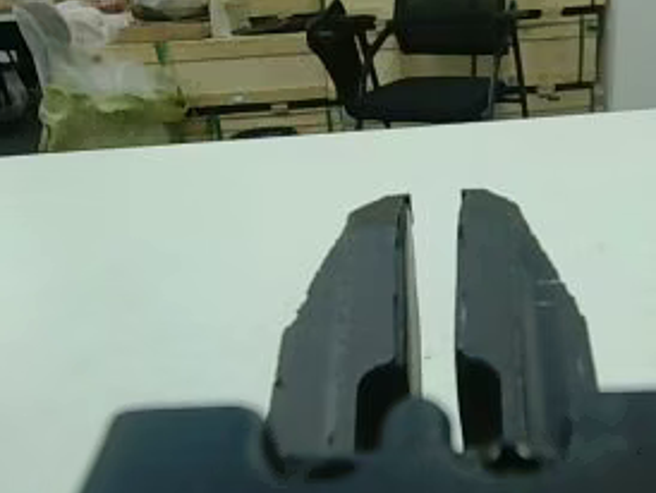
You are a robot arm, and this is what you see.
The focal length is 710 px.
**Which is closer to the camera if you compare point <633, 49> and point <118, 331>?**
Point <118, 331>.

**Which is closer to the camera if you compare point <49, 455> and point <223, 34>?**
Point <49, 455>.

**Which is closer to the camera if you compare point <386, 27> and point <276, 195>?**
Point <276, 195>.

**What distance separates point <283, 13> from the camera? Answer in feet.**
Approx. 9.9ft.

